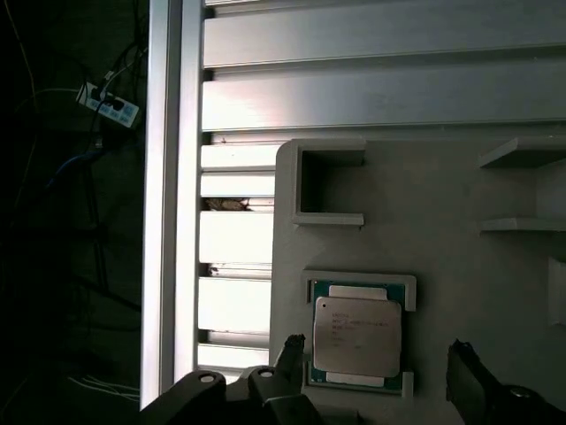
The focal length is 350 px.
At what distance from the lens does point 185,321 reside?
0.691ft

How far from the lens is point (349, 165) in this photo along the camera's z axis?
185 millimetres

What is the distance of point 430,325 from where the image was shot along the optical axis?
0.579ft

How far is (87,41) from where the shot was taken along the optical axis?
1.087 m

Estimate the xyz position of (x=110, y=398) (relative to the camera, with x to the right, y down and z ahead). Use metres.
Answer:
(-0.511, 0.538, 1.040)

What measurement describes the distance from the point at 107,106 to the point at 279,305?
1090 mm

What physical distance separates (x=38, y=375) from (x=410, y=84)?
1.359 meters

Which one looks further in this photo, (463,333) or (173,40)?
(173,40)

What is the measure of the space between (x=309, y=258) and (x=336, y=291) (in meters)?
0.025

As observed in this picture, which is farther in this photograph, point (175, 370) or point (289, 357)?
point (175, 370)

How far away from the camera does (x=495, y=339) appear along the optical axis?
170 millimetres

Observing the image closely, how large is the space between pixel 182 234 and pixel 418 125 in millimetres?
149

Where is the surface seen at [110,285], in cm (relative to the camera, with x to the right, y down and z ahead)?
(-51.5, 19.9, 104.8)

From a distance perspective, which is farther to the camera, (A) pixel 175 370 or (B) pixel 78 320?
(B) pixel 78 320

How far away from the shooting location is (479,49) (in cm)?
18.1

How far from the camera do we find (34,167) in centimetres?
112.3

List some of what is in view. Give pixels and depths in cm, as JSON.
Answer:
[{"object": "cpu", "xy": [357, 337], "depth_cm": 16.8}]

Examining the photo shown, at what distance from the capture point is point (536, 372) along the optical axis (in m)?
0.165
